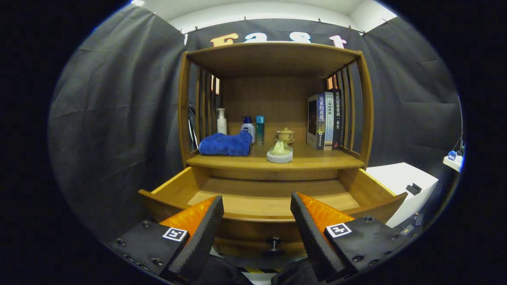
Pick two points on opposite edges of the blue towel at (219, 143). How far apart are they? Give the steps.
Actual span ≈ 17.4 cm
Edges: (200, 143), (250, 143)
Span in pixels = 250 - 200 = 50 px
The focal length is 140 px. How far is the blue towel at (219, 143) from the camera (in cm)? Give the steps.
Distance = focal length · actual span / span in pixels = 140 · 17.4 / 50 = 48.7 cm
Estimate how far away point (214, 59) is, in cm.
41.1
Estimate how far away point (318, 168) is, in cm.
35.5
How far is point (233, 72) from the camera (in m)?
0.58
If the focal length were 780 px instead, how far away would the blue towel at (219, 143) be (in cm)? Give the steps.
Distance = focal length · actual span / span in pixels = 780 · 17.4 / 50 = 271.4 cm
